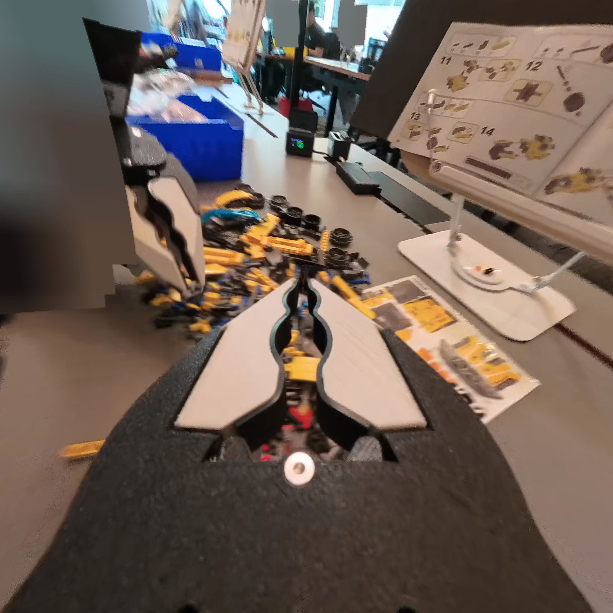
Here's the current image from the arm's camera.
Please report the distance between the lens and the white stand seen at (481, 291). I'd estimate 37.1cm.
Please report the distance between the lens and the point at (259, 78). I'd estimate 383.7cm.
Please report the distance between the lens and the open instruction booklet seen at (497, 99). I'd estimate 26.3cm.
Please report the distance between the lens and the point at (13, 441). I'd estimate 18.7cm.
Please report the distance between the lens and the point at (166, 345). I'd estimate 25.5cm.
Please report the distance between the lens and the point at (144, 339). I'd estimate 25.6cm.
